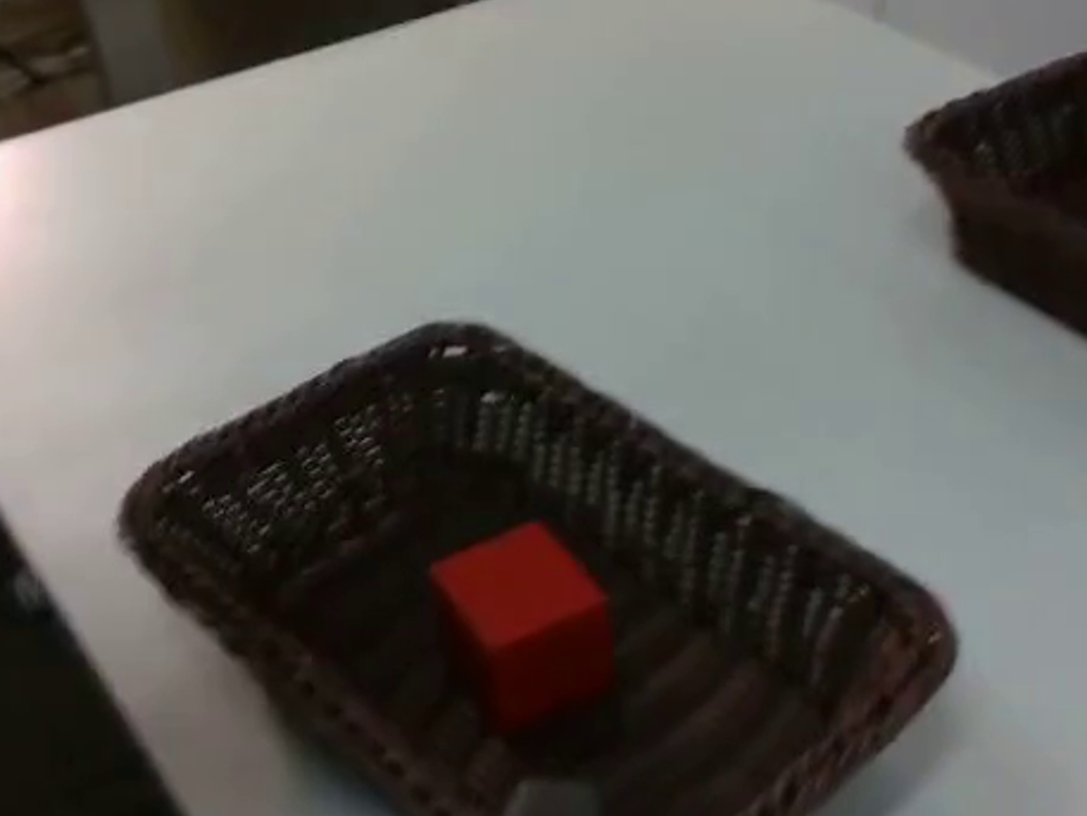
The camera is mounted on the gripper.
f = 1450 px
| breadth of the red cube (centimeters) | 5.4 |
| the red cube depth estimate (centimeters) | 51.6 |
